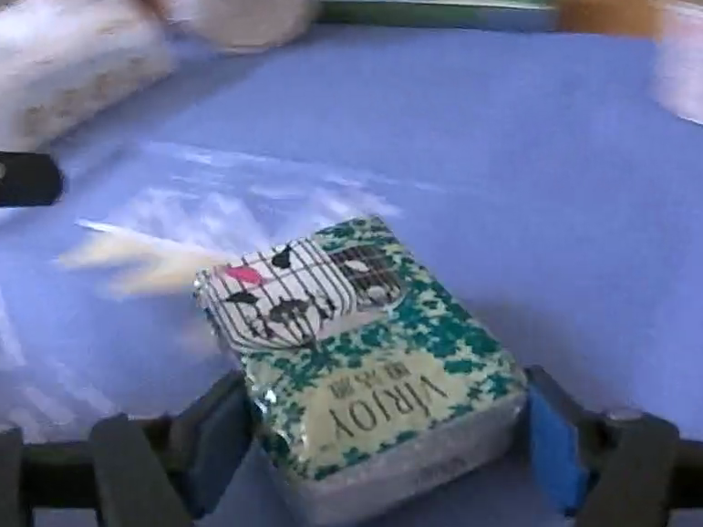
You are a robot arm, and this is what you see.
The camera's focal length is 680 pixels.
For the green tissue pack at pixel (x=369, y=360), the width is 2 inches.
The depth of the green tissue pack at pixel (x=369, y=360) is 5 inches.
